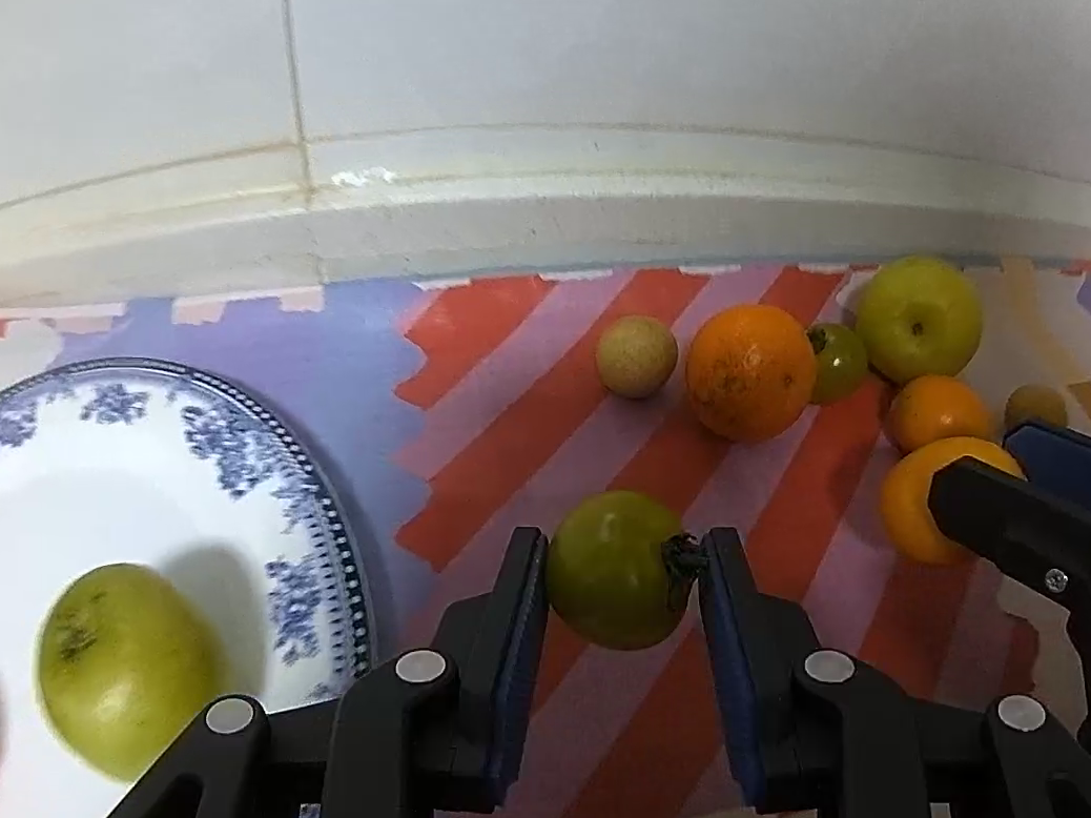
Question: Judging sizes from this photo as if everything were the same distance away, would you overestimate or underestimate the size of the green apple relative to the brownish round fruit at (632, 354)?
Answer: overestimate

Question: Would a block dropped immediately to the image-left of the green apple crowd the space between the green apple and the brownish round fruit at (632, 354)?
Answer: no

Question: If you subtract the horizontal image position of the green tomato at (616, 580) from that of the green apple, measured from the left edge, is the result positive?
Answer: no

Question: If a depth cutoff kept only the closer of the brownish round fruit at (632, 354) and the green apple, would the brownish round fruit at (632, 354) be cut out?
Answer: yes

